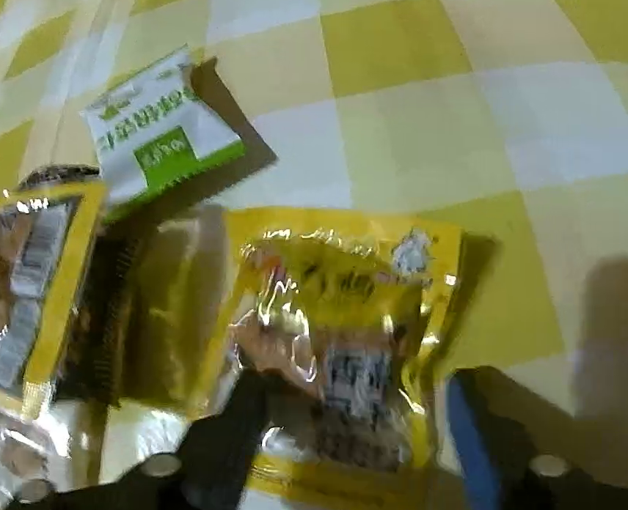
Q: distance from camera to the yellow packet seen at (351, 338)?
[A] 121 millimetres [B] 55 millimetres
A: [A]
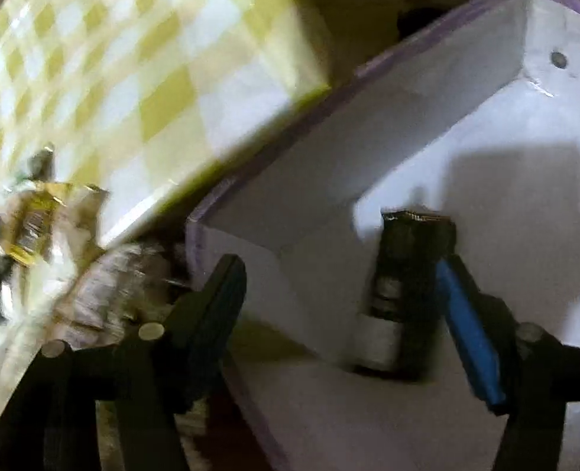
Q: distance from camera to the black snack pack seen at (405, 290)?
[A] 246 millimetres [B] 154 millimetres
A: [A]
